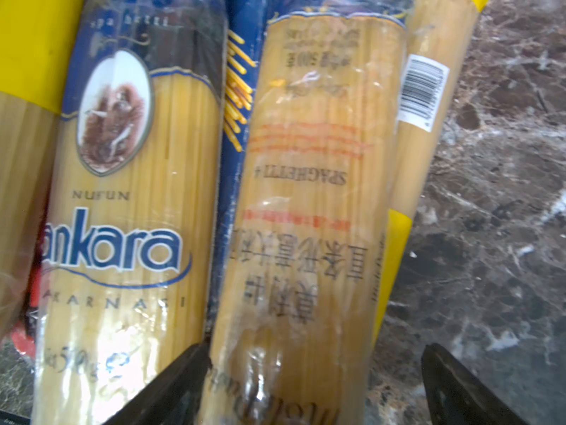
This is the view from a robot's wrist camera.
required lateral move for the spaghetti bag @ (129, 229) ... Left
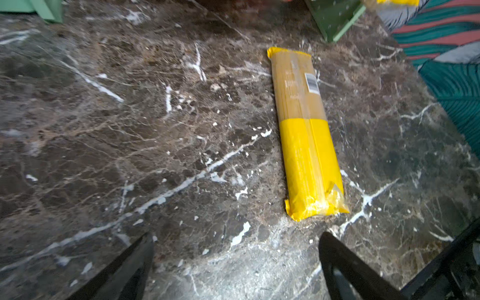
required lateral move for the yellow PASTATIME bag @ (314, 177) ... Right
